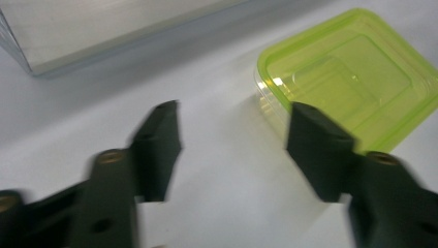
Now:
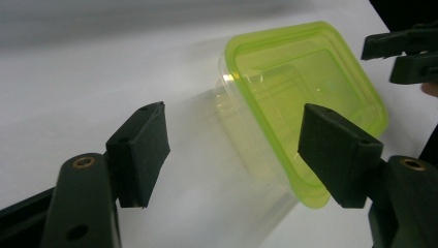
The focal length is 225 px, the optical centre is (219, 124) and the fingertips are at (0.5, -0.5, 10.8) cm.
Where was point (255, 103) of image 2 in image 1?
[288, 103]
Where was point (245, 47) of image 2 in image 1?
[275, 55]
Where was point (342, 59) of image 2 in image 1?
[383, 39]
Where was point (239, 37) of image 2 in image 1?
[268, 48]
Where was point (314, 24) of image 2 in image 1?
[347, 13]
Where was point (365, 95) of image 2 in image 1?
[416, 70]
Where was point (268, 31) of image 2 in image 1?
[295, 36]
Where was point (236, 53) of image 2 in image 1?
[267, 63]
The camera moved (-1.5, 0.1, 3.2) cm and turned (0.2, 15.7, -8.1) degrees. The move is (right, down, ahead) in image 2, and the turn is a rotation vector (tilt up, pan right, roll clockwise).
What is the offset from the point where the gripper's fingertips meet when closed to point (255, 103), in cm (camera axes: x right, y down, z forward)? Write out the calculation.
Match in image 1: (288, 103)
Lens distortion: small
With the camera's turn undone = (288, 103) rotated by (-0.2, -15.7, 8.1) degrees = (227, 110)
Disparity in x = 227 - 255 = -28 px
Pixels from centre = 227 - 219 = 8 px
Depth = (focal length × move right - pixels from centre × move ahead) / disparity = (225 × (-1.5) - 8 × 3.2) / (-28) = (-337.5 - 25.6) / (-28) = -363.1 / (-28) = 13.0 cm
Right of the camera = (x - centre x) × depth / focal length = (255 - 219) × 13.0 / 225 = 2.1 cm
Down from the camera = (y - centre y) × depth / focal length = (103 - 124) × 13.0 / 225 = -1.2 cm
Offset = (right, down, depth) - fingertips = (2.1, -1.2, 13.0) - (0.5, -0.5, 10.8) = (1.6, -0.7, 2.2) cm
Between the fingers? no
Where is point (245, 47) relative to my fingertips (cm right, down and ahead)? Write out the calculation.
Match in image 1: (275, 55)
Lens distortion: small
With the camera's turn undone = (275, 55) rotated by (-0.2, -15.7, 8.1) degrees = (221, 62)
Disparity in x = 221 - 245 = -24 px
Pixels from centre = 221 - 219 = 2 px
Depth = (focal length × move right - pixels from centre × move ahead) / disparity = (225 × (-1.5) - 2 × 3.2) / (-24) = (-337.5 - 6.4) / (-24) = -343.9 / (-24) = 14.3 cm
Right of the camera = (x - centre x) × depth / focal length = (245 - 219) × 14.3 / 225 = 1.7 cm
Down from the camera = (y - centre y) × depth / focal length = (47 - 124) × 14.3 / 225 = -4.9 cm
Offset = (right, down, depth) - fingertips = (1.7, -4.9, 14.3) - (0.5, -0.5, 10.8) = (1.2, -4.4, 3.5) cm
Between the fingers? no
